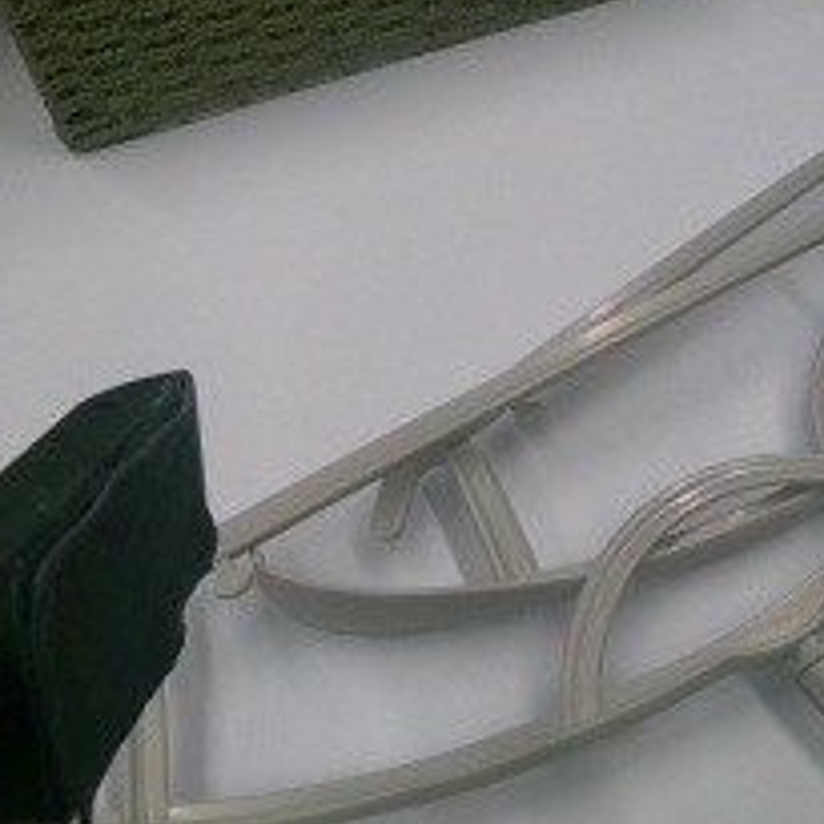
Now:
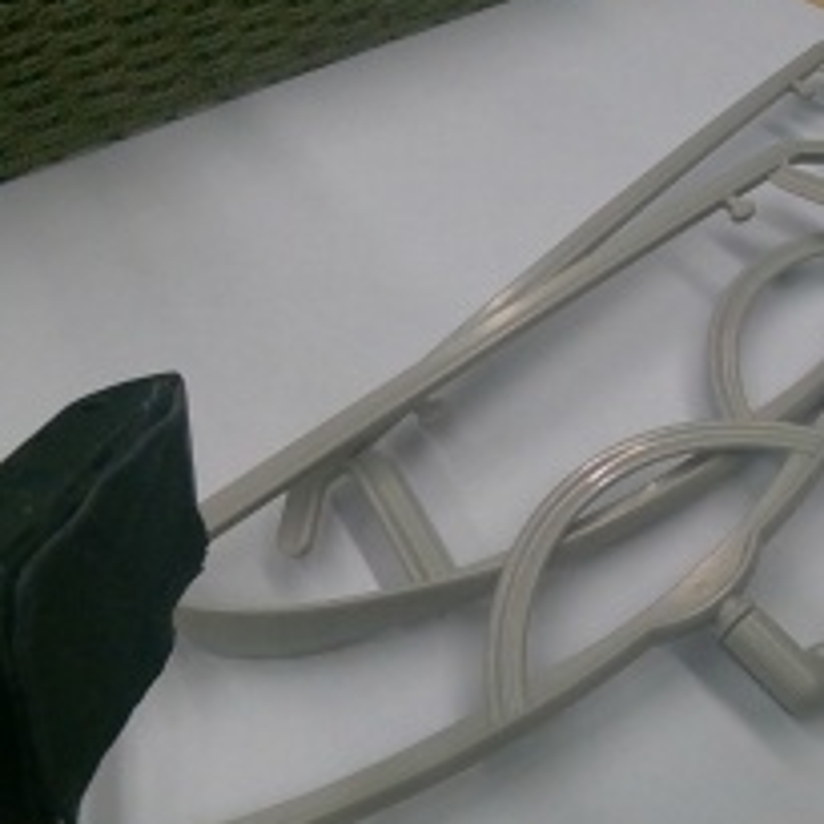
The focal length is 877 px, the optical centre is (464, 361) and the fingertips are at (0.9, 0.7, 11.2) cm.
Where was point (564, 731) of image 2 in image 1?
[633, 745]
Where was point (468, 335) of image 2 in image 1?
[568, 342]
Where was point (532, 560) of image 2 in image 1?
[617, 573]
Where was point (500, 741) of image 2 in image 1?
[569, 746]
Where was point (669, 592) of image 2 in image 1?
[750, 622]
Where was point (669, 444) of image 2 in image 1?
[761, 473]
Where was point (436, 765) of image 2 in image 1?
[504, 762]
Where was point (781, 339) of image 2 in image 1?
out of view
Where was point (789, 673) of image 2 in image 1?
out of view
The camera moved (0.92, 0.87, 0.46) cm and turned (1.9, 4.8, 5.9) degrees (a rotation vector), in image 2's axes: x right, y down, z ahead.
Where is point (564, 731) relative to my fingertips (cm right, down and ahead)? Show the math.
Match in image 1: (633, 745)
Lens distortion: small
Without the rotation = (633, 745) rotated by (-1.9, -4.8, -5.9) degrees = (600, 758)
Shift in x = 600 − 564 = 36 px
Pixels from centre = 600 − 464 = 136 px
Depth = (focal length × move right − pixels from centre × move ahead) ÷ shift = (877 × 0.92 − 136 × 0.46) ÷ 36 = (806.84 − 62.56) ÷ 36 = 744.28 ÷ 36 = 20.7 cm
Right of the camera = (x − centre x) × depth ÷ focal length = (564 − 464) × 20.7 ÷ 877 = 2.4 cm
Down from the camera = (y − centre y) × depth ÷ focal length = (731 − 361) × 20.7 ÷ 877 = 8.7 cm
Offset = (right, down, depth) − fingertips = (2.4, 8.7, 20.7) − (0.9, 0.7, 11.2) = (1.5, 8.0, 9.5) cm
Between the fingers? no
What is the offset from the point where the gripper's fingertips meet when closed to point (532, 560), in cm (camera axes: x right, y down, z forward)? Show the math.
Match in image 1: (617, 573)
Lens distortion: small
Without the rotation = (617, 573) rotated by (-1.9, -4.8, -5.9) degrees = (566, 588)
Shift in x = 566 − 532 = 34 px
Pixels from centre = 566 − 464 = 102 px
Depth = (focal length × move right − pixels from centre × move ahead) ÷ shift = (877 × 0.92 − 102 × 0.46) ÷ 34 = (806.84 − 46.92) ÷ 34 = 759.92 ÷ 34 = 22.4 cm
Right of the camera = (x − centre x) × depth ÷ focal length = (532 − 464) × 22.4 ÷ 877 = 1.7 cm
Down from the camera = (y − centre y) × depth ÷ focal length = (560 − 361) × 22.4 ÷ 877 = 5.1 cm
Offset = (right, down, depth) − fingertips = (1.7, 5.1, 22.4) − (0.9, 0.7, 11.2) = (0.8, 4.4, 11.2) cm
Between the fingers? no
